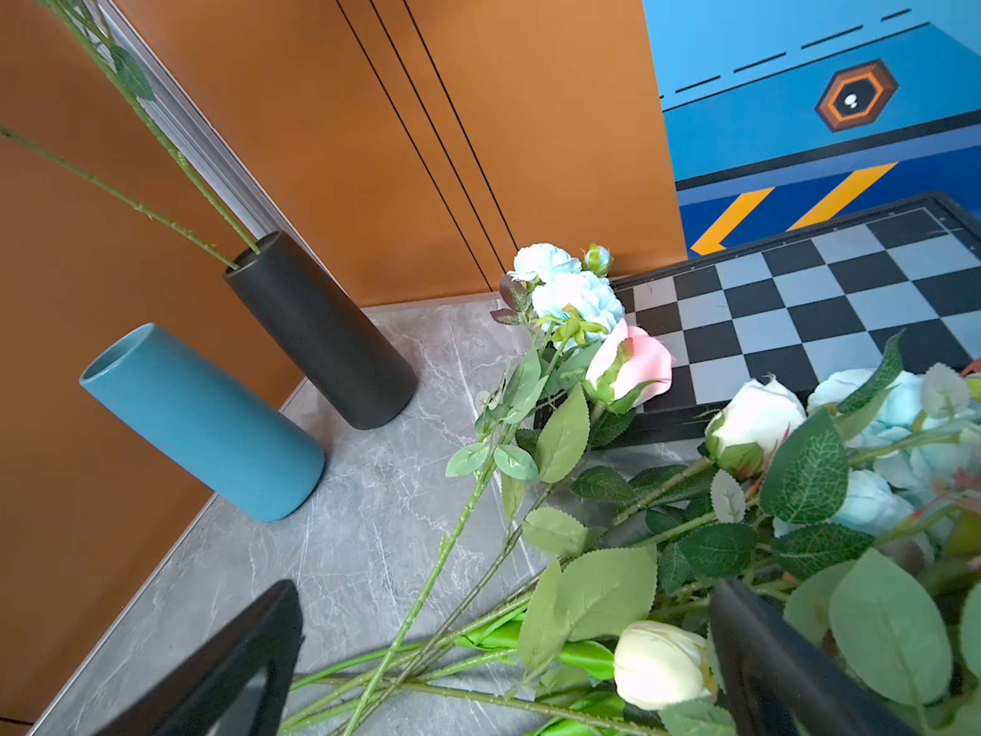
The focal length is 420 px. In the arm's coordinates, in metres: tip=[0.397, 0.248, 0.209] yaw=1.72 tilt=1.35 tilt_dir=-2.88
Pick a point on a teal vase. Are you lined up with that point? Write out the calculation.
Teal vase: at (201, 417)
Spot straight below the gripper: below the image
Error right in the image ≈ -0.329 m
Error up in the image ≈ 0.216 m
Image right, in the arm's axes = (cos(yaw), sin(yaw)) = (cos(1.72), sin(1.72)) = (-0.149, 0.989)
Image up, in the arm's axes = (-sin(yaw), cos(yaw)) = (-0.989, -0.149)
Move = error right × image right + error up × image up = -0.329 × (-0.149, 0.989) + 0.216 × (-0.989, -0.149) = (-0.165, -0.358) m
Goal = tip + move = (0.397, 0.248) + (-0.165, -0.358) = (0.232, -0.110) m
Length of the move = √((-0.165)² + (-0.358)²) = 0.394 m
Lined up (within 0.02 m)? 0.394 ≥ 0.02, so no
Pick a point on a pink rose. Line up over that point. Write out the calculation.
Pink rose: at (627, 376)
Spot straight below the gripper: below the image
Error right in the image ≈ 0.034 m
Error up in the image ≈ 0.168 m
Image right, in the arm's axes = (cos(yaw), sin(yaw)) = (cos(1.72), sin(1.72)) = (-0.149, 0.989)
Image up, in the arm's axes = (-sin(yaw), cos(yaw)) = (-0.989, -0.149)
Move = error right × image right + error up × image up = 0.034 × (-0.149, 0.989) + 0.168 × (-0.989, -0.149) = (-0.171, 0.009) m
Goal = tip + move = (0.397, 0.248) + (-0.171, 0.009) = (0.226, 0.257) m
Length of the move = √((-0.171)² + 0.009²) = 0.171 m
Lined up already (within 0.02 m)? 0.171 ≥ 0.02, so no
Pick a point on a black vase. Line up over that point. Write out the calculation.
Black vase: at (313, 319)
Spot straight below the gripper: below the image
Error right in the image ≈ -0.228 m
Error up in the image ≈ 0.293 m
Image right, in the arm's axes = (cos(yaw), sin(yaw)) = (cos(1.72), sin(1.72)) = (-0.149, 0.989)
Image up, in the arm's axes = (-sin(yaw), cos(yaw)) = (-0.989, -0.149)
Move = error right × image right + error up × image up = -0.228 × (-0.149, 0.989) + 0.293 × (-0.989, -0.149) = (-0.256, -0.269) m
Goal = tip + move = (0.397, 0.248) + (-0.256, -0.269) = (0.141, -0.021) m
Length of the move = √((-0.256)² + (-0.269)²) = 0.371 m
Lined up already (within 0.02 m)? 0.371 ≥ 0.02, so no
